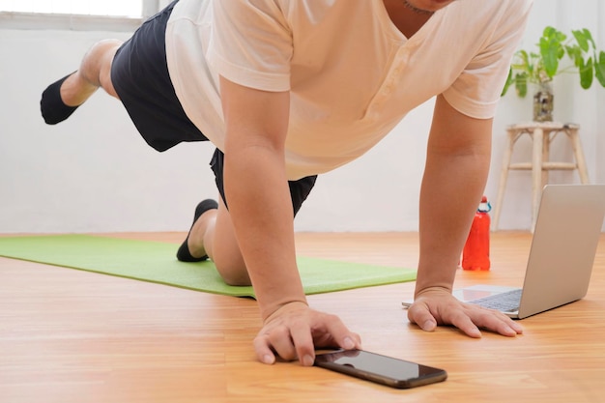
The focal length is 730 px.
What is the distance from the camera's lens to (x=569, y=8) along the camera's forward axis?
12.3 feet

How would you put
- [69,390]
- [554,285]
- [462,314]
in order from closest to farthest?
[69,390] → [462,314] → [554,285]

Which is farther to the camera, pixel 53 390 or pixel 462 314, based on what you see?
pixel 462 314

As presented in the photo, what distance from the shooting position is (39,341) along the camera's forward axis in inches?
39.0

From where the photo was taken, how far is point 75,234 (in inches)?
130

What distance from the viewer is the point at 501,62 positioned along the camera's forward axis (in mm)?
1112

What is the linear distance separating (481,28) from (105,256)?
5.09 ft

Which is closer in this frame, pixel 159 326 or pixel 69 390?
pixel 69 390

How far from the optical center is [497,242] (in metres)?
2.96

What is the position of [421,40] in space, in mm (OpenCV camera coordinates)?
(157, -212, 964)

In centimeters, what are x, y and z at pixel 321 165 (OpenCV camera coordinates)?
(4, -7, 140)

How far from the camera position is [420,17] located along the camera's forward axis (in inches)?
37.8

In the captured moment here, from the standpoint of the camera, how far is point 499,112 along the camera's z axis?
3752mm

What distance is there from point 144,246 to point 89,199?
3.30 ft

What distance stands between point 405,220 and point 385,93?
2.70 m

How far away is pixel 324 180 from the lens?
364 centimetres

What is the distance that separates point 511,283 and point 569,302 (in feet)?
1.13

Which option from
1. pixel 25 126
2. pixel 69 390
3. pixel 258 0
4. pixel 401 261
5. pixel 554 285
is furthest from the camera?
pixel 25 126

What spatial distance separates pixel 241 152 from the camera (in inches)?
36.2

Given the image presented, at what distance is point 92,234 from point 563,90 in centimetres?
245

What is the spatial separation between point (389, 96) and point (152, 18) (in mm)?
699

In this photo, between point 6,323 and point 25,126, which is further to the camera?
point 25,126

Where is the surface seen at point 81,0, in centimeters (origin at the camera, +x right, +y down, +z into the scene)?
(-107, -98, 357)
